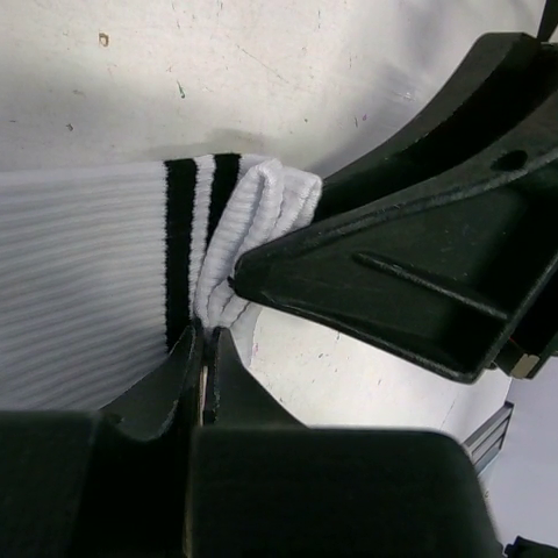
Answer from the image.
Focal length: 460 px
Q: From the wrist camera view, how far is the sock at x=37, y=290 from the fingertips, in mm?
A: That's about 56mm.
